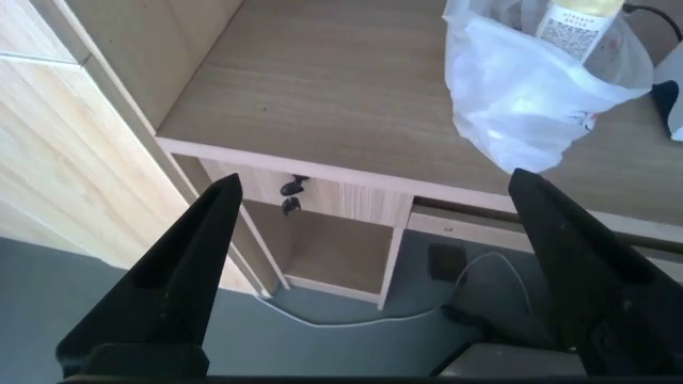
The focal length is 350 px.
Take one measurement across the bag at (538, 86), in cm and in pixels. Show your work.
Real span ≈ 21.1 cm
Endpoints: (447, 86), (651, 86)
Apparent span = 651 - 447 = 204 px
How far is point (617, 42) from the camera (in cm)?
44.9
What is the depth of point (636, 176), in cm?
38.7
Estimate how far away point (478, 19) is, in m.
0.35
